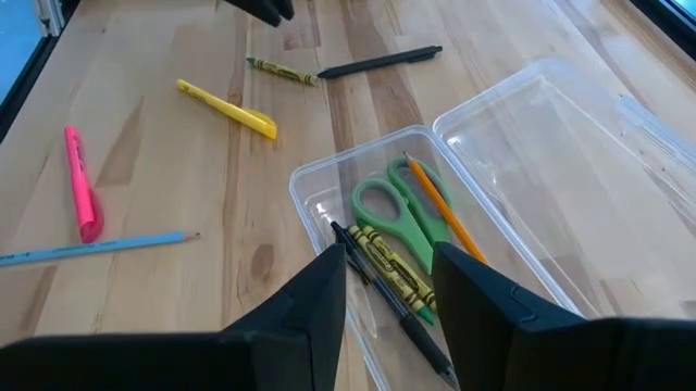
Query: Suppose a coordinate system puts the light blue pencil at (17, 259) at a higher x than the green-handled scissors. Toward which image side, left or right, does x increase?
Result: left
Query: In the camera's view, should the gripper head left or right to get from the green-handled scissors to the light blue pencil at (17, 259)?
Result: left
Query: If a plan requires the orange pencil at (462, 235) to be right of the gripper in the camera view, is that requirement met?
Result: yes
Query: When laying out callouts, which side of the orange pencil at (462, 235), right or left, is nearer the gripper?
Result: left
